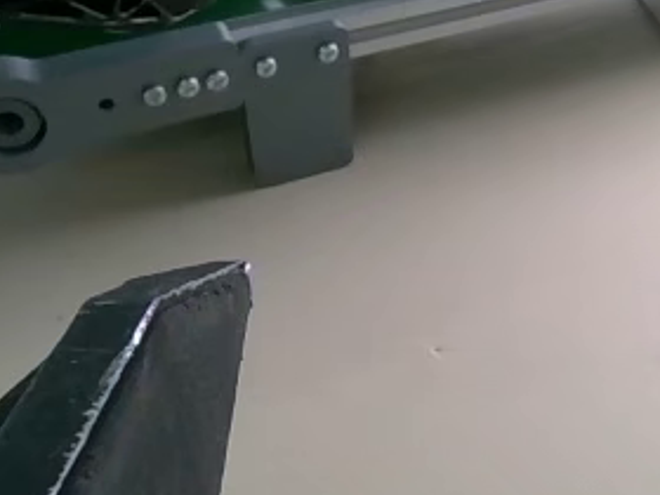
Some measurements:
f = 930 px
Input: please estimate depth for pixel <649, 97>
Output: 40.3 cm.
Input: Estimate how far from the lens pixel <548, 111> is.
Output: 39.6 cm.
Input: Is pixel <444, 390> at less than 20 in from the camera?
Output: Yes.
